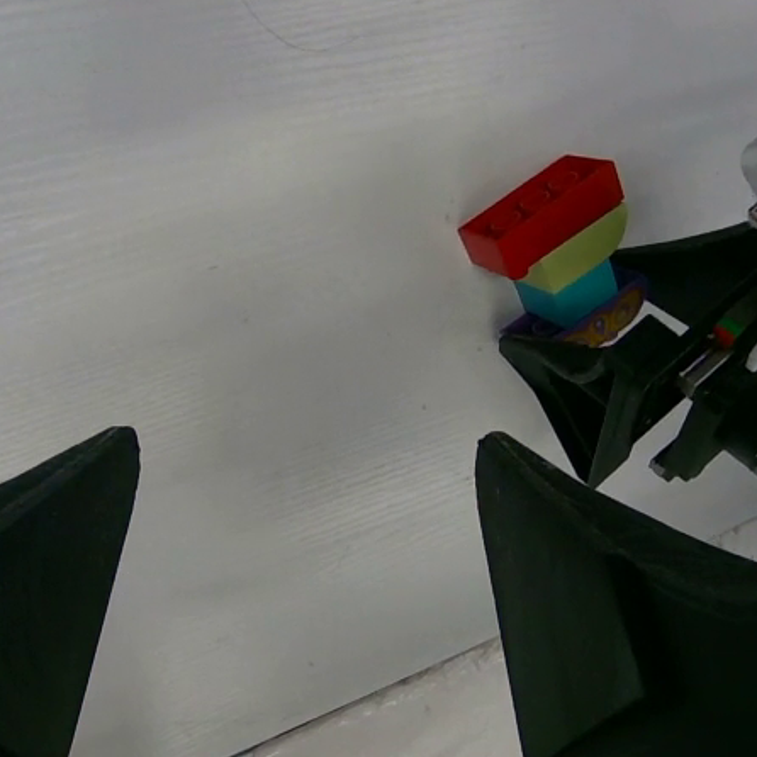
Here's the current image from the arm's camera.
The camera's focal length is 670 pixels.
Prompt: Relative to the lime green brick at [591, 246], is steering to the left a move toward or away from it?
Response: away from

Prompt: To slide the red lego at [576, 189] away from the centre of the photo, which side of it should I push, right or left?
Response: left

